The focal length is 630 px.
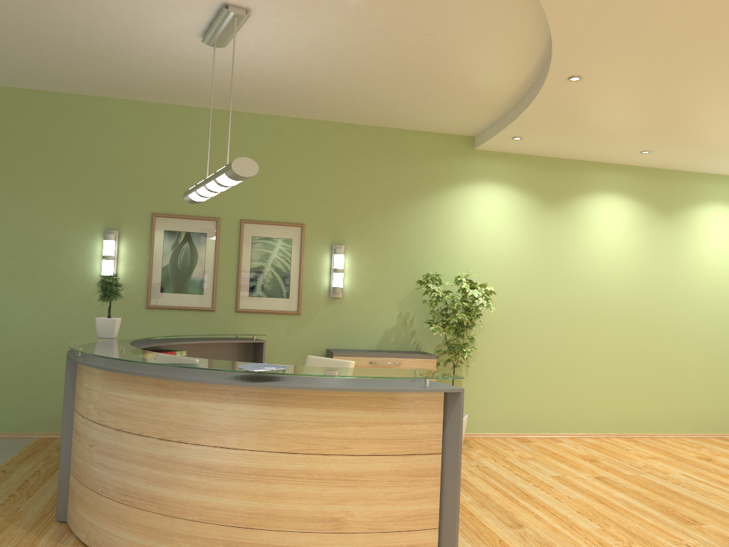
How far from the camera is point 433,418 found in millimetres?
3319

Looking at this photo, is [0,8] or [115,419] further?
[0,8]

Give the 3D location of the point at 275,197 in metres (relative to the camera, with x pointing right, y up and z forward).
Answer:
(-0.98, 0.83, 6.89)

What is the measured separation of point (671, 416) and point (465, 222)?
11.7 feet

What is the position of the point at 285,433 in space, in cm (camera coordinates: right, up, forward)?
(-40, -81, 319)

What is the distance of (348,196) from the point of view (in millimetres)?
7063

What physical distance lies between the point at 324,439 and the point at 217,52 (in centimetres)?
348

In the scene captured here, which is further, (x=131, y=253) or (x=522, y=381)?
(x=522, y=381)

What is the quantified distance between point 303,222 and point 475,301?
6.76ft

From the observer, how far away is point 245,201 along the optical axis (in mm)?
6818

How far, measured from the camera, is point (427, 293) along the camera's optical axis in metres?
6.80

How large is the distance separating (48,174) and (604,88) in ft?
17.5

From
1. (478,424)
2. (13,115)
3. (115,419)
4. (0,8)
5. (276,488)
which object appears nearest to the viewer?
(276,488)

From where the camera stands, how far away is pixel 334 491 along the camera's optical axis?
10.5 feet

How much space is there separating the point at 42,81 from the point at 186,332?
9.32ft

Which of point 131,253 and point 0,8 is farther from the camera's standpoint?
point 131,253

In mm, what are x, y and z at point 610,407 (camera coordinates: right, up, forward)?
(2988, -1630, 7670)

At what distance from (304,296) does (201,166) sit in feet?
5.82

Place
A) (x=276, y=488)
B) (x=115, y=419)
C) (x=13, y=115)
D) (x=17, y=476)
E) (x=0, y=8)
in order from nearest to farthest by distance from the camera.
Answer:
(x=276, y=488) < (x=115, y=419) < (x=0, y=8) < (x=17, y=476) < (x=13, y=115)

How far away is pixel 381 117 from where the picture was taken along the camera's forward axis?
6.83m

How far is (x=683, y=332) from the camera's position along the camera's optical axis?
7.92m

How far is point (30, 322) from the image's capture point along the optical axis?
20.8ft

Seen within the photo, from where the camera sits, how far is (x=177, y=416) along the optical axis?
10.9ft
